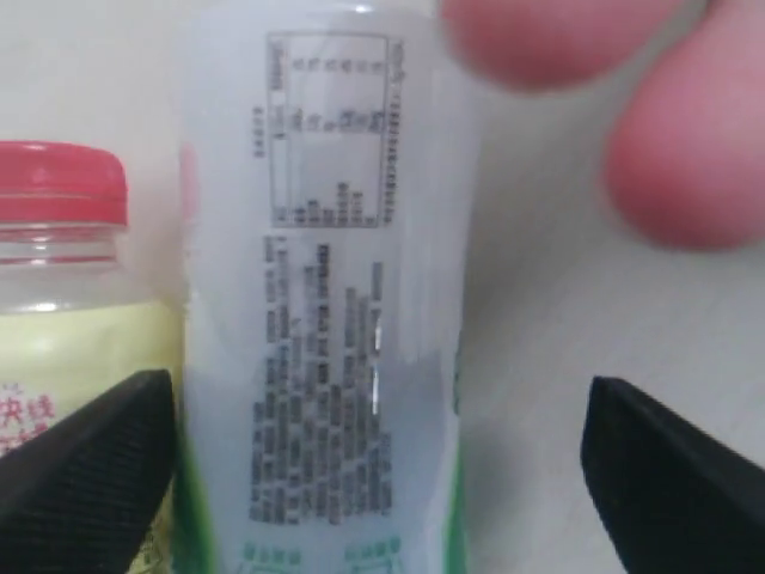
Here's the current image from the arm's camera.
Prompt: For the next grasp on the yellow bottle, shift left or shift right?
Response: Left

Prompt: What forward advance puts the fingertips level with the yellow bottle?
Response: ~1.0cm

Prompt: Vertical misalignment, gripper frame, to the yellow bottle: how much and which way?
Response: 1.6cm up

